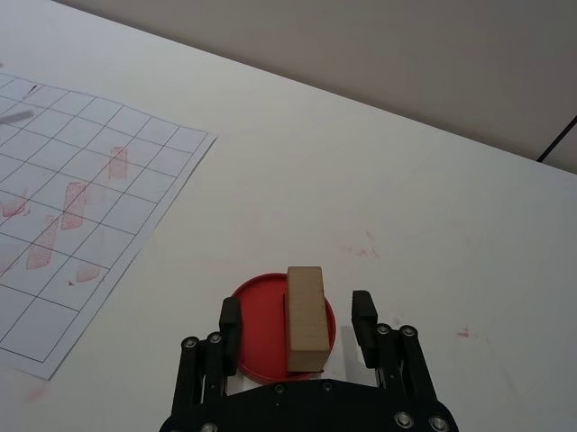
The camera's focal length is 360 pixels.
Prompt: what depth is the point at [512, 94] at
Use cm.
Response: About 34.7 centimeters

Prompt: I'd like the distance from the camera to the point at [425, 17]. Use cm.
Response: About 32.2 centimeters

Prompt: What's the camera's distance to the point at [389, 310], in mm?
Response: About 242 millimeters

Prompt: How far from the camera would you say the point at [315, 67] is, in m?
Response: About 0.385 meters

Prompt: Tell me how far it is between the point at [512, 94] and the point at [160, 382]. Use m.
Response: About 0.392 meters

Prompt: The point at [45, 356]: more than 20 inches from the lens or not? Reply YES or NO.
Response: NO

